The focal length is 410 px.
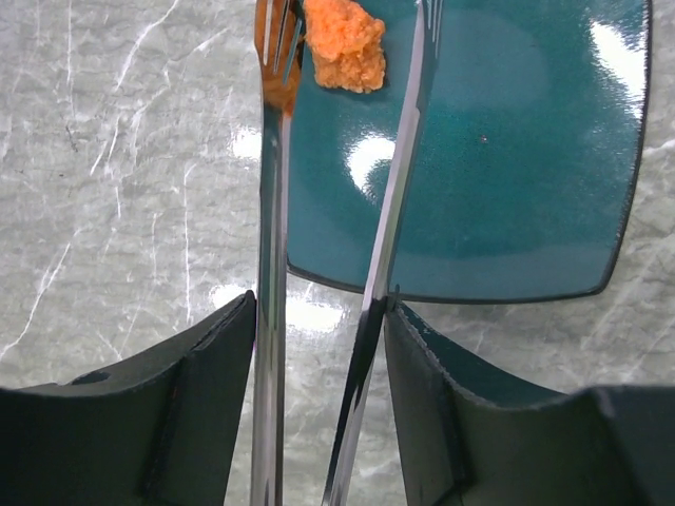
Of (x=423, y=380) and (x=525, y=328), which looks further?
(x=525, y=328)

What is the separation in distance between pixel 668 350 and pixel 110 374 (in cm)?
26.8

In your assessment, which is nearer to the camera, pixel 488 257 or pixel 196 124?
pixel 488 257

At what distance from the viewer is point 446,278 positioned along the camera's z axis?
22.0cm

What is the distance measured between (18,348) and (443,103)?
32.4 cm

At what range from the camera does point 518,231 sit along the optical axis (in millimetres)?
214

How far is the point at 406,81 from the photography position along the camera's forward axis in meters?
0.218

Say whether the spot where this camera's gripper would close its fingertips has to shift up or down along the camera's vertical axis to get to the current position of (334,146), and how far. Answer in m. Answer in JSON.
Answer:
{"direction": "up", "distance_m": 0.077}

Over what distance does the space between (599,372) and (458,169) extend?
0.139m

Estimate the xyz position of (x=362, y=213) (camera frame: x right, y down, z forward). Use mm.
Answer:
(14, -23, 225)

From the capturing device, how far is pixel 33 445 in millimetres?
45

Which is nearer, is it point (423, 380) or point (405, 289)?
point (423, 380)

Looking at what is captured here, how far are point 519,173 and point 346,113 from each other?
0.316 feet

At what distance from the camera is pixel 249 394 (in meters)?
0.264

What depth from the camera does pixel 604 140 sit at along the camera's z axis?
0.663 feet

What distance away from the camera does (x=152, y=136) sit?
10.10 inches

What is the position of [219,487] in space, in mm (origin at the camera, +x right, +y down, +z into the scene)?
(-30, 59, 105)

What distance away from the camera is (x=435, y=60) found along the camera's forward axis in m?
0.215

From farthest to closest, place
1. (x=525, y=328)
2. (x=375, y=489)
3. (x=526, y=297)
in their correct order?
(x=375, y=489) > (x=525, y=328) > (x=526, y=297)

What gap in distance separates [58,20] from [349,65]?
0.203 meters

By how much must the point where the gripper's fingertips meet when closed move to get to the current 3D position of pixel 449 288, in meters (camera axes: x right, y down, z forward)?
(0.066, 0.000, 0.070)

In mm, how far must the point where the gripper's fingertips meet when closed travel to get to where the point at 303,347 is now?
113

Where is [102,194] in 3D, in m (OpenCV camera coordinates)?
(-0.151, -0.040, 0.266)

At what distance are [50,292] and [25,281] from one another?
0.065 ft

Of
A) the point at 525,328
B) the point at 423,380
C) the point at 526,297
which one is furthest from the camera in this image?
the point at 525,328

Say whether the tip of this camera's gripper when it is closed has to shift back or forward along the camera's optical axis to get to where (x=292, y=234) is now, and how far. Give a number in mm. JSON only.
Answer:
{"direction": "forward", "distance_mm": 77}

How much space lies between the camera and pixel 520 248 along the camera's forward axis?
21.3cm
